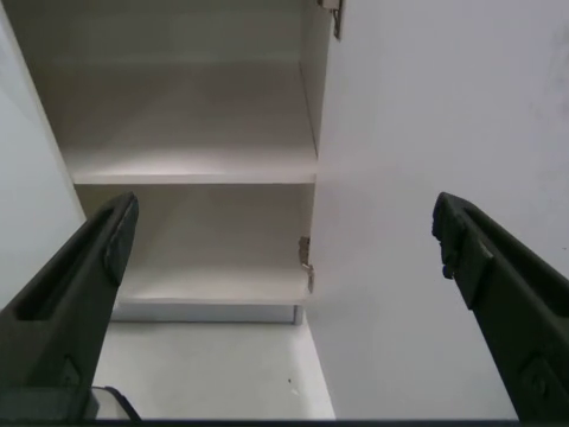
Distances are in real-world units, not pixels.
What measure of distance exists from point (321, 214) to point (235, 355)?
38.9 centimetres

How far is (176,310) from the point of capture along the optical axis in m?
0.804

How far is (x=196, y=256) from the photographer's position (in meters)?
0.779

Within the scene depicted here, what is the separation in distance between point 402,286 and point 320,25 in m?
0.361

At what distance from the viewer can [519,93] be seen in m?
0.180

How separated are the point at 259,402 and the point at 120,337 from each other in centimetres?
32.3

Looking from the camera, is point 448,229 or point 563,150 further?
point 563,150

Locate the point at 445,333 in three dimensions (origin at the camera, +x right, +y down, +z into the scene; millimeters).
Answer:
(106, 80, 263)

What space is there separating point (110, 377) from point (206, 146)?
0.494 meters

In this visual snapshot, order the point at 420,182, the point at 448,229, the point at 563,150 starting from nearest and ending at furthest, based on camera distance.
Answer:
1. the point at 448,229
2. the point at 563,150
3. the point at 420,182

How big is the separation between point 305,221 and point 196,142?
0.256 meters

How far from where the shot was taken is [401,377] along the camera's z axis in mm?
337

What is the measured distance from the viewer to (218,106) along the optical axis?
724 mm

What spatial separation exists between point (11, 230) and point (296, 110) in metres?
0.523

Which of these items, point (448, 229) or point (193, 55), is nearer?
point (448, 229)

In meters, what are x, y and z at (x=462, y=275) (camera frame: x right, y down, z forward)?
(0.049, 0.017, 0.111)

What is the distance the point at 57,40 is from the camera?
876 mm

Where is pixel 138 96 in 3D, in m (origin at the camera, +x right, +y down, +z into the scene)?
(-0.295, -0.233, 0.756)

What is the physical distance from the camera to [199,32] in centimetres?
87.7

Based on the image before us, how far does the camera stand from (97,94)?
76.3 centimetres

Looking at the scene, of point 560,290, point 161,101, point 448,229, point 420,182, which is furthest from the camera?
point 161,101

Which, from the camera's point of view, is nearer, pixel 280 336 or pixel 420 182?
pixel 420 182

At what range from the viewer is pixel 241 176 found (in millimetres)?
560
